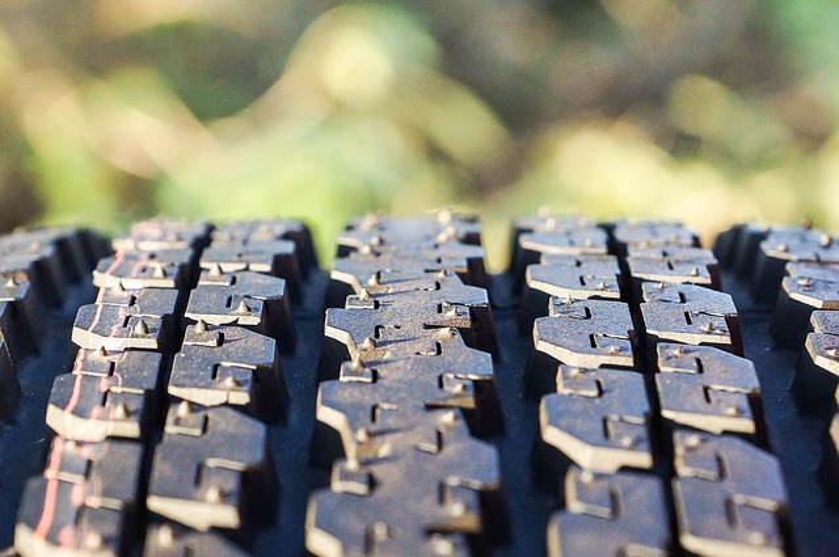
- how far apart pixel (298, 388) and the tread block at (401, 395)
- I get 1.9 in.
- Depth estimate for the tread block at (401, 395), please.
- The camera is 11.8 in from the tread block at (401, 395).
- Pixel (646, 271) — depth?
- Depth: 14.5 in.
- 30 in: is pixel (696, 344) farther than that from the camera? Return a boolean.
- False
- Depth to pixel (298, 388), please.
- 13.4 in.
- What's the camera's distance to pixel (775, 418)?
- Maybe 12.8 in.
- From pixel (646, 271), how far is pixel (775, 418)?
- 2.6 in
